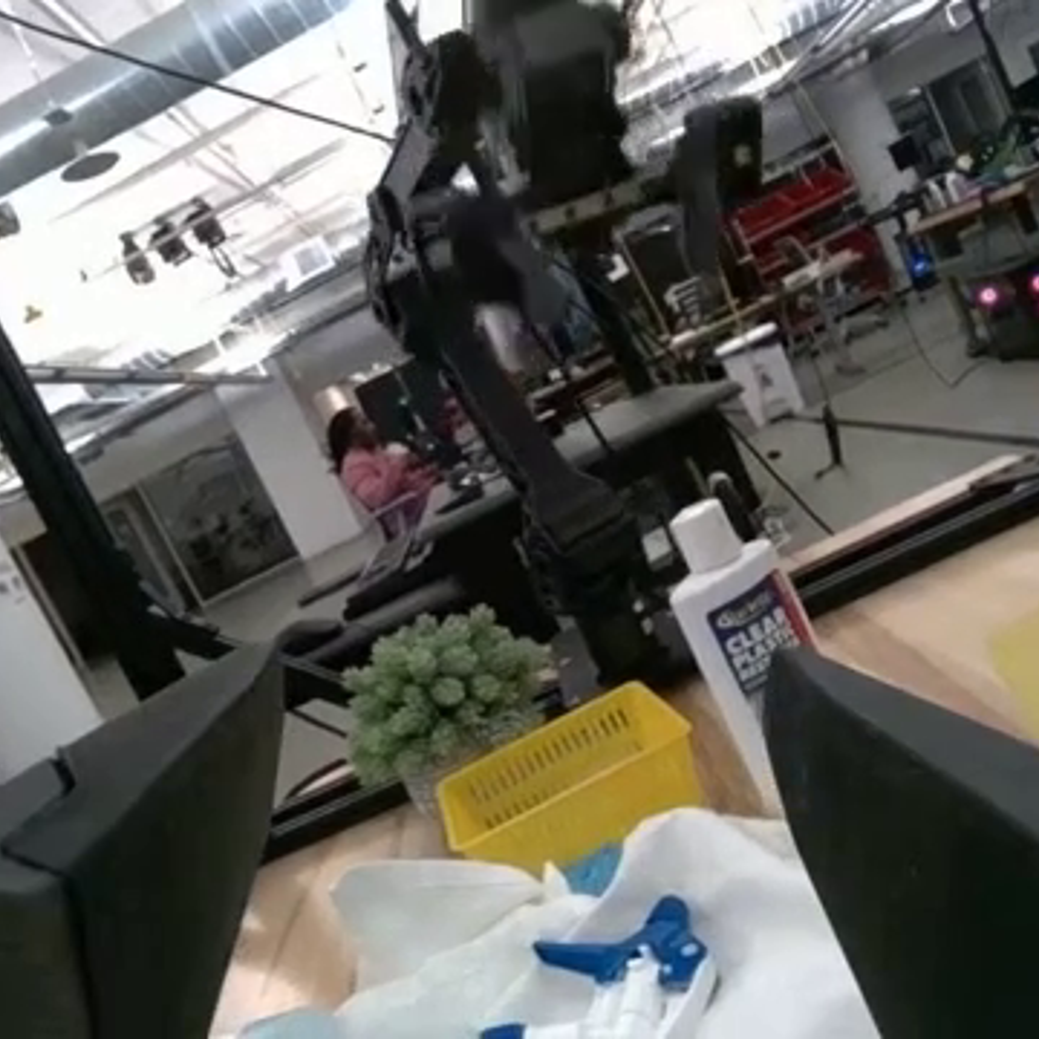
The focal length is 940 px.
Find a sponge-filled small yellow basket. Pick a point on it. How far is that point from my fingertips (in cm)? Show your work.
Where the fingertips would meet: at (533, 685), depth ≈ 10.9 cm
Sponge-filled small yellow basket: at (512, 832), depth ≈ 52.7 cm
Ahead = object depth - fingertip depth = 52.7 - 10.9 = 41.8 cm
Right of the fingertips ≈ 2.9 cm
Down from the fingertips ≈ 15.4 cm
Distance = √(ahead² + right² + down²) = √(41.8² + 2.9² + 15.4²) = 44.6 cm
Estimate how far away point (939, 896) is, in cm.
7.5
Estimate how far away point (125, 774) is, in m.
0.072
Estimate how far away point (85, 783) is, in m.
0.070
